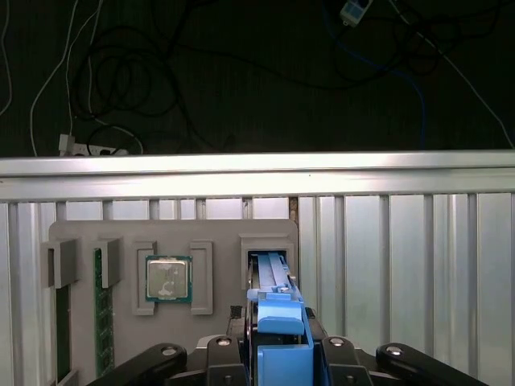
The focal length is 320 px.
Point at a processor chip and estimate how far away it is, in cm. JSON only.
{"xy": [169, 273], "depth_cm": 25.3}
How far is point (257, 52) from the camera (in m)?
1.096
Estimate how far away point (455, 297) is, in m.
0.283
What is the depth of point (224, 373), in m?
0.090
